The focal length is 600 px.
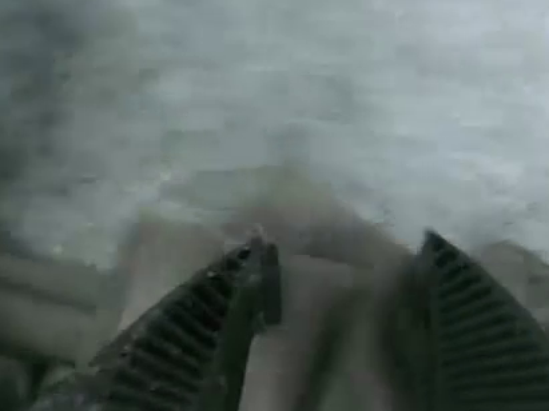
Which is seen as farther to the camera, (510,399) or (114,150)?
(114,150)

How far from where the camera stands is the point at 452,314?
0.10 meters

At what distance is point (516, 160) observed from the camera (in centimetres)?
15.5

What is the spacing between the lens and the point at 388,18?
5.84 inches

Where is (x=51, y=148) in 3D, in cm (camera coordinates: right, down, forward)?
(-5.8, -1.5, 16.4)

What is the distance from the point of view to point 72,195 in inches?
6.61

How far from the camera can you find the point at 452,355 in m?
0.09

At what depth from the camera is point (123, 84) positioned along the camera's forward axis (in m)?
0.16

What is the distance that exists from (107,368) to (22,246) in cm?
8.0

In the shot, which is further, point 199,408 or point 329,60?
point 329,60

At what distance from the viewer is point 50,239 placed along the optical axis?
16.5 centimetres

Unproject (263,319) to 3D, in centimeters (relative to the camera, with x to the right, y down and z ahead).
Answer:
(-0.2, 2.3, 12.6)

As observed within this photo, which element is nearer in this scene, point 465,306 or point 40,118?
point 465,306

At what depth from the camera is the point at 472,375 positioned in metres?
0.09

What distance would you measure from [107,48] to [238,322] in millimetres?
83

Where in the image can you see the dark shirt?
(333, 392)

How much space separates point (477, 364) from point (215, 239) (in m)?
0.08
